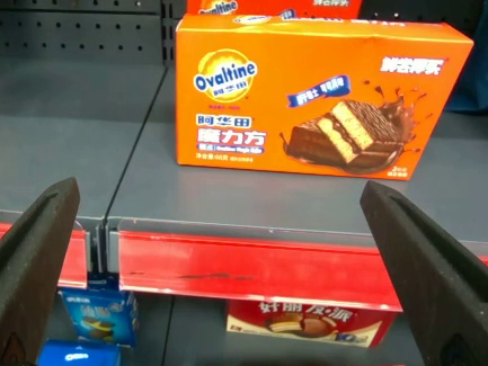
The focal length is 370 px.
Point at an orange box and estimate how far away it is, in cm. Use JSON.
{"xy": [312, 96], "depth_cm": 24.3}
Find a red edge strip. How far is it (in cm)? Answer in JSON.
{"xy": [189, 265], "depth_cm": 24.2}
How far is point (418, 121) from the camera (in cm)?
24.3
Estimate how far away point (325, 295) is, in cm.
24.4
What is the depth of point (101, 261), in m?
0.249
